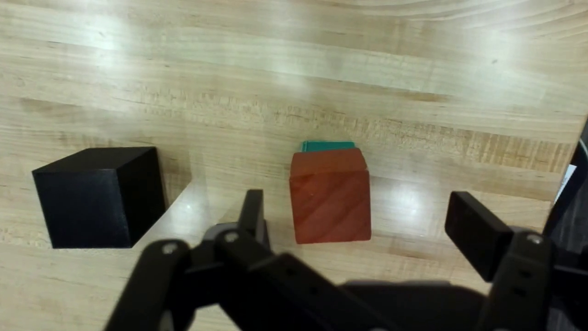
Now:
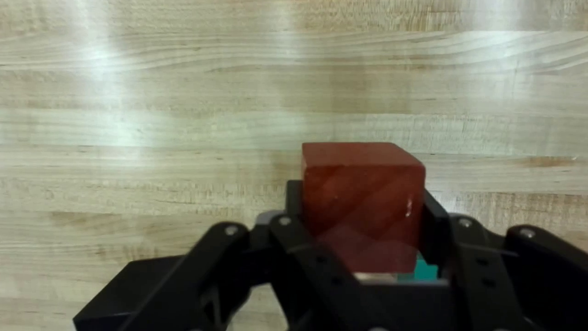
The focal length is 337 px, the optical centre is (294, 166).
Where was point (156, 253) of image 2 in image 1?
[110, 143]
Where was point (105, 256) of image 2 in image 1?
[66, 142]
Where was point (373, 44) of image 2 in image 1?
out of view
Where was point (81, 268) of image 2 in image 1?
[45, 151]
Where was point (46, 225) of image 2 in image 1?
[17, 110]
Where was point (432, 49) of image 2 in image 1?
out of view
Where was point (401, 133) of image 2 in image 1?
[316, 60]
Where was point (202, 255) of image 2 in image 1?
on the gripper
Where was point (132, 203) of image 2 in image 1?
[92, 98]
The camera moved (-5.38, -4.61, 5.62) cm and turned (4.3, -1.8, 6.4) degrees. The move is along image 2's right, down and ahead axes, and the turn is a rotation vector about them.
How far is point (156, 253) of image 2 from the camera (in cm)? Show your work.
In image 1: (110, 143)
Lens distortion: small
Corrected for the turn = (110, 143) rotated by (-4.3, 1.8, -6.4) degrees = (124, 188)
Disparity in y = 188 − 253 = -65 px
Pixels from centre = 188 − 166 = 22 px
Depth = (focal length × move down − pixels from centre × move ahead) ÷ disparity = (337 × (-4.61) − 22 × 5.62) ÷ (-65) = (-1553.57 − 123.64) ÷ (-65) = -1677.21 ÷ (-65) = 25.8 cm
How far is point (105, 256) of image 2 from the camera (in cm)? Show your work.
In image 1: (66, 142)
Lens distortion: small
Corrected for the turn = (66, 142) rotated by (-4.3, 1.8, -6.4) degrees = (81, 192)
Disparity in y = 192 − 256 = -64 px
Pixels from centre = 192 − 166 = 26 px
Depth = (focal length × move down − pixels from centre × move ahead) ÷ disparity = (337 × (-4.61) − 26 × 5.62) ÷ (-64) = (-1553.57 − 146.12) ÷ (-64) = -1699.69 ÷ (-64) = 26.6 cm
